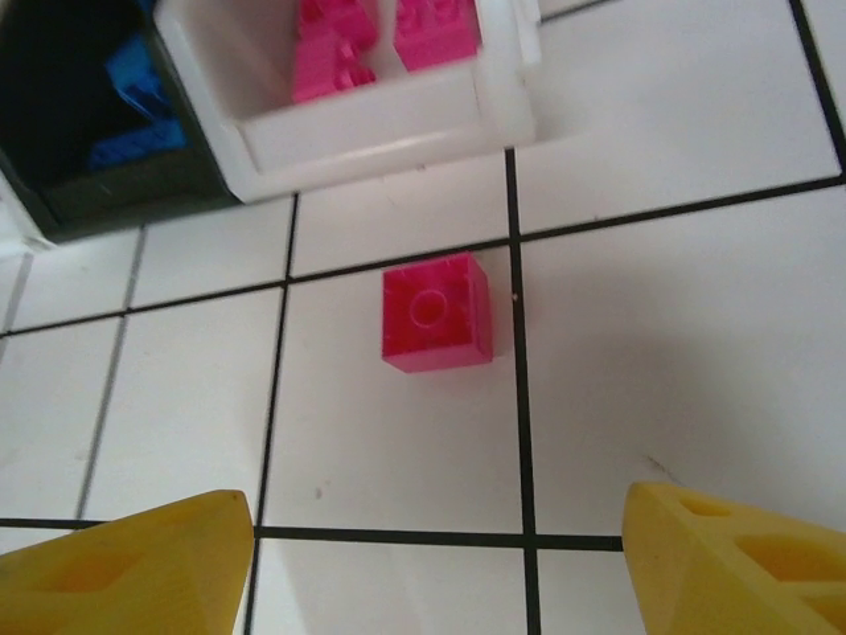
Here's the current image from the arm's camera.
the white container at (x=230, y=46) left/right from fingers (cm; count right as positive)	-7.7
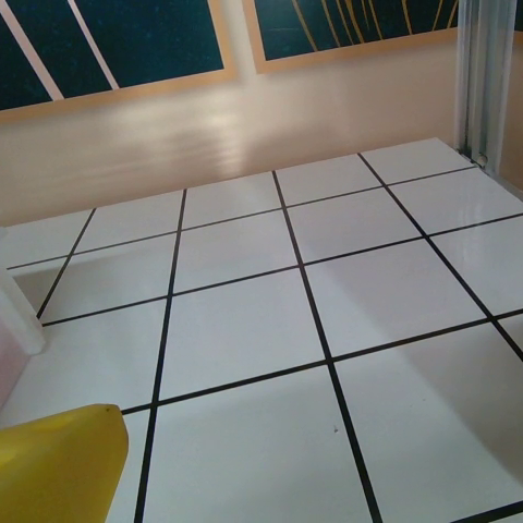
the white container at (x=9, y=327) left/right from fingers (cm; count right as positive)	-19.7
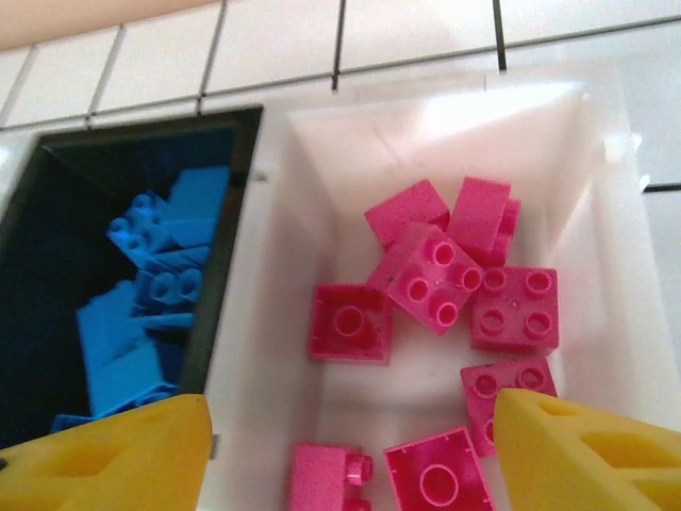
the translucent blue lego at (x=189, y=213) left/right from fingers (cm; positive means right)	-6.7
